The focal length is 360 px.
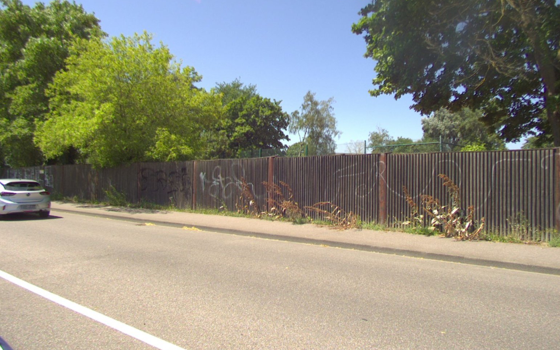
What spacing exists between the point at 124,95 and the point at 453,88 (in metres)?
15.8

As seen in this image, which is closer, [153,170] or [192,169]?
[192,169]

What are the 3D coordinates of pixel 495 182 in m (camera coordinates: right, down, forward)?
(5.08, 0.18, 8.45)

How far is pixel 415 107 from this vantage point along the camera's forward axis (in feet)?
55.1

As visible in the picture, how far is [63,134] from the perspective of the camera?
596 inches

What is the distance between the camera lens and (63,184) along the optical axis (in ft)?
71.7

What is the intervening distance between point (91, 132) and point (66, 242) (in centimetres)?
679

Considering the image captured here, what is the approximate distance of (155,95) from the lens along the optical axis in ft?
61.0

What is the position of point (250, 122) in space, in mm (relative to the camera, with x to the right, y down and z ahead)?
(-5188, -9107, 63825)

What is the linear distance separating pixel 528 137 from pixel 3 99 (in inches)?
1253

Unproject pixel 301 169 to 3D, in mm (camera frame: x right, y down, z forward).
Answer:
(698, -164, 11653)

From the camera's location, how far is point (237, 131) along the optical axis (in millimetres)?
62706

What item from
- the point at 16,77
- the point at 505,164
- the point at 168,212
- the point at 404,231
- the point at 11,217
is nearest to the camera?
the point at 505,164

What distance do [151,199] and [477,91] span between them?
52.1 feet

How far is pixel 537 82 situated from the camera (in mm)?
16308

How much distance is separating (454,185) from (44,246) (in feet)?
30.9

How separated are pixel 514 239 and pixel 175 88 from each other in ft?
51.9

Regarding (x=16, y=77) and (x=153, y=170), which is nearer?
(x=153, y=170)

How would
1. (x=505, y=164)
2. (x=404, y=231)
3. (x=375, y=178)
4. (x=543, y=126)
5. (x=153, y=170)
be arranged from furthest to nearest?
(x=543, y=126)
(x=153, y=170)
(x=375, y=178)
(x=404, y=231)
(x=505, y=164)

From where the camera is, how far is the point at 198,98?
17.4 meters

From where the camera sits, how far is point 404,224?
375 inches

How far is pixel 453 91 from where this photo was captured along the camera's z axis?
62.1ft
